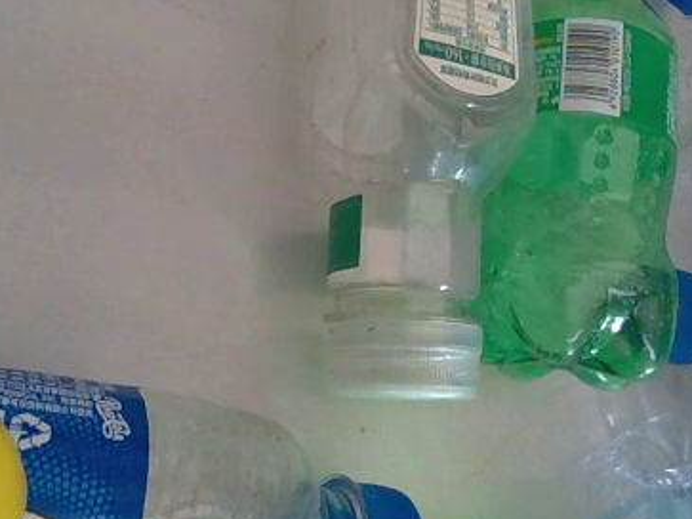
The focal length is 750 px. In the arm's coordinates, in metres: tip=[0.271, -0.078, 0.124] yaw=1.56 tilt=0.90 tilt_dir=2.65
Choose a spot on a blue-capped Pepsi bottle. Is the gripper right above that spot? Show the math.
Blue-capped Pepsi bottle: pixel (170, 493)
Where the gripper would land: (217, 446)
Offset right in the picture: about -0.010 m
Offset up in the picture: about -0.008 m
Picture right, in the arm's axes = (cos(yaw), sin(yaw)) = (cos(1.56), sin(1.56)) = (0.011, 1.000)
Picture up, in the arm's axes = (-sin(yaw), cos(yaw)) = (-1.000, 0.011)
Move = offset right * picture right + offset up * picture up = -0.010 * (0.011, 1.000) + (-0.008) * (-1.000, 0.011) = (0.008, -0.010) m
Target = tip + move = (0.271, -0.078) + (0.008, -0.010) = (0.279, -0.088) m
Length of the move = sqrt(0.008^2 + (-0.010)^2) = 0.013 m
Lined up (within 0.02 m)? 0.013 < 0.02, so yes
